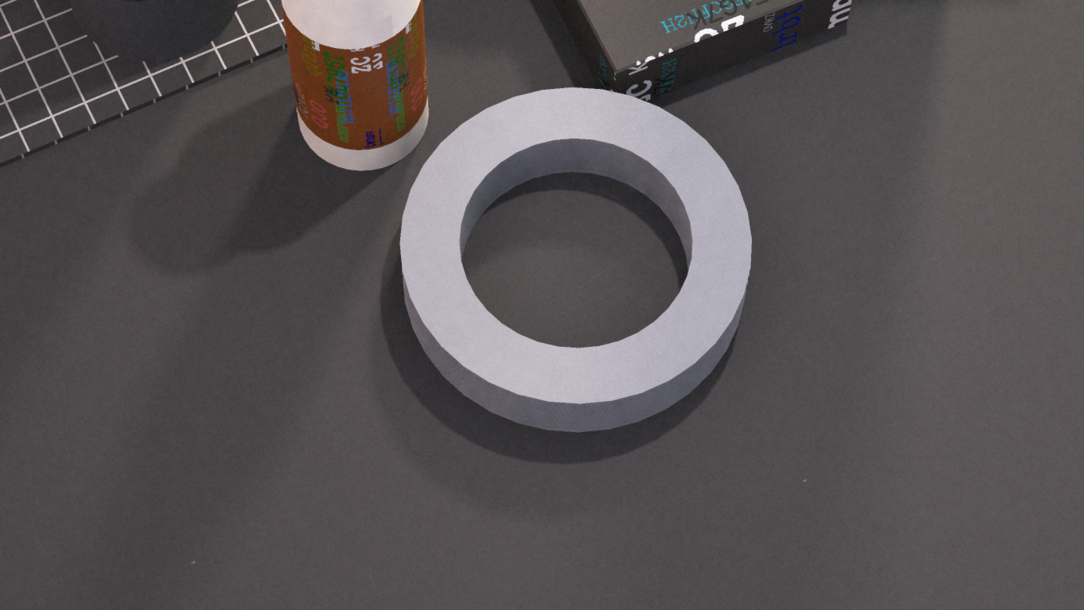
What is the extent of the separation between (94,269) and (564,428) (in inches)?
6.56

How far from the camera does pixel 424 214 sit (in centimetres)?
90.2

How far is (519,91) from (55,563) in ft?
0.742

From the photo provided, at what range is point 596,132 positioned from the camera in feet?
3.005

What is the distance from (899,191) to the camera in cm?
93.5

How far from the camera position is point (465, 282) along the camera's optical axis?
35.13 inches

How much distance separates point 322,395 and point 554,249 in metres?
0.093

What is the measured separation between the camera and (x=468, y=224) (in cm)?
91.8

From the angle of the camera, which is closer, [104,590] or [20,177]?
[104,590]

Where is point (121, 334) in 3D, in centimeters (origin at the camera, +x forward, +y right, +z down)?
(91.0, -13.9, 1.0)

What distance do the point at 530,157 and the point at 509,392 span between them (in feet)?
0.290

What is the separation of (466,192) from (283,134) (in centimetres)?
7.6

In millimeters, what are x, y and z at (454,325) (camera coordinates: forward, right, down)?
(886, -28, 7)

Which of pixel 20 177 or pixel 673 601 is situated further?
pixel 20 177

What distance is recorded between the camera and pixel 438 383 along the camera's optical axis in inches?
35.57

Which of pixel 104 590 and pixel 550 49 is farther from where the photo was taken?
pixel 550 49

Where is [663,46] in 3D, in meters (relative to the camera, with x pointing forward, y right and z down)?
(0.924, 0.041, -0.087)

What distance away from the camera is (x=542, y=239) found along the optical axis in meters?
0.926

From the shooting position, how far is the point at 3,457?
0.891 metres

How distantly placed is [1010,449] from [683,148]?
0.146 m

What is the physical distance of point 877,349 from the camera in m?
0.910
